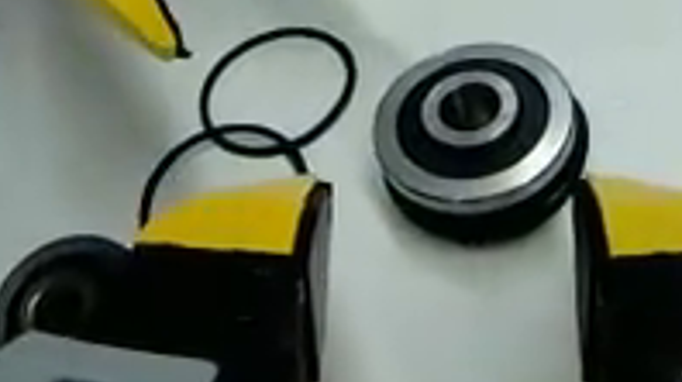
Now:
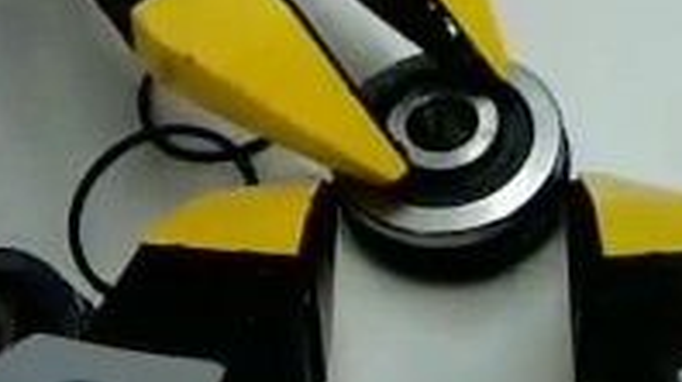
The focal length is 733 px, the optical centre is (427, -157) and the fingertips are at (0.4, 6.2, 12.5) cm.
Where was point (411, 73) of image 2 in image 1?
[446, 63]
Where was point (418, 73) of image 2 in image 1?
[452, 63]
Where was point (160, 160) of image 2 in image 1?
[219, 156]
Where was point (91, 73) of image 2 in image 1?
[153, 78]
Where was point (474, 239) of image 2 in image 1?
[499, 205]
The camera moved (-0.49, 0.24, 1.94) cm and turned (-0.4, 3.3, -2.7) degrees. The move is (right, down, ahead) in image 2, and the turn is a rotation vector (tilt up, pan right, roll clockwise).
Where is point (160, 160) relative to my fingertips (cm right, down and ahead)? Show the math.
In image 1: (219, 156)
Lens distortion: too large to triangulate
Estimated depth ≈ 14.2 cm
Right of the camera ≈ -5.8 cm
Down from the camera ≈ 6.9 cm
From the fingertips = (right, down, depth) − fingertips = (-5.8, 6.9, 14.2) − (0.4, 6.2, 12.5) = (-6.2, 0.7, 1.7) cm
Between the fingers? no
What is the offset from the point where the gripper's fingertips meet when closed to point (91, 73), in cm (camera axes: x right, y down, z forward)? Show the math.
In image 1: (153, 78)
Lens distortion: too large to triangulate
Estimated depth ≈ 16.6 cm
Right of the camera ≈ -8.6 cm
Down from the camera ≈ 5.9 cm
From the fingertips = (right, down, depth) − fingertips = (-8.6, 5.9, 16.6) − (0.4, 6.2, 12.5) = (-9.0, -0.3, 4.1) cm
Between the fingers? no
